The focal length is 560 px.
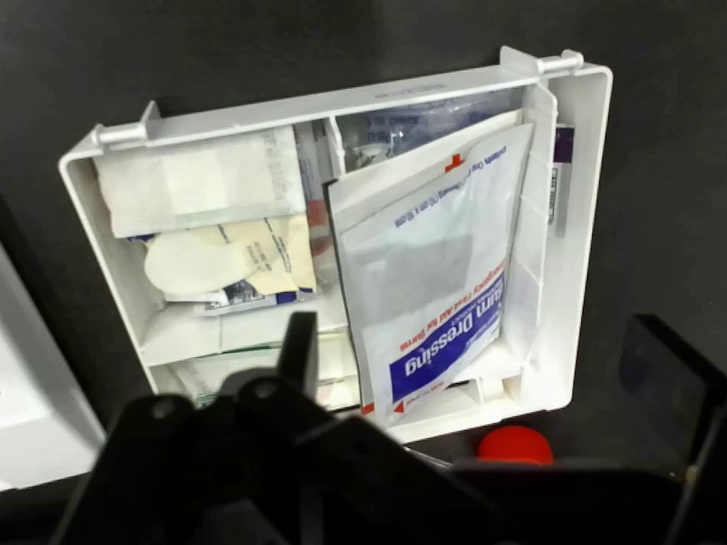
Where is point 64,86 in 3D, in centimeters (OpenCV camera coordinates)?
(-12.6, -7.9, 23.7)

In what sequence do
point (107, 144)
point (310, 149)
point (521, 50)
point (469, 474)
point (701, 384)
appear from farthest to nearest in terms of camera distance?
point (521, 50), point (310, 149), point (107, 144), point (701, 384), point (469, 474)

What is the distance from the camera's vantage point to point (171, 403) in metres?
0.10

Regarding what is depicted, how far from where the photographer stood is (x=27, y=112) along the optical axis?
24.0 cm

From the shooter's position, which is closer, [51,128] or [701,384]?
[701,384]

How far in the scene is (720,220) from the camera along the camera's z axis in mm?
338

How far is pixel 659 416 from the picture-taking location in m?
0.14

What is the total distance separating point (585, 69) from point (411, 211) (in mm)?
93

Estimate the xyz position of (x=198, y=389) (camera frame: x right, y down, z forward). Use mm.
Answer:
(-94, 67, 318)

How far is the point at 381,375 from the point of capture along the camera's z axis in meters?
0.27

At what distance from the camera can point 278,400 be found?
0.360 ft

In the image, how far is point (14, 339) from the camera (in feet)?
0.88

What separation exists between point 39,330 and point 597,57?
311 millimetres

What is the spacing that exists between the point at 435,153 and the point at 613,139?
0.12m

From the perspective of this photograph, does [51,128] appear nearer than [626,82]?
Yes

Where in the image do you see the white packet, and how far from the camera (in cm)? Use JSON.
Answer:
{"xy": [422, 249], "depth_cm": 24.8}

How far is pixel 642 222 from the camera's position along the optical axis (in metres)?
0.33

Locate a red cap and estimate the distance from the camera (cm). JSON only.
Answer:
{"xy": [516, 445], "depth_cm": 39.0}

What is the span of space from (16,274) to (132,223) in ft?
0.27
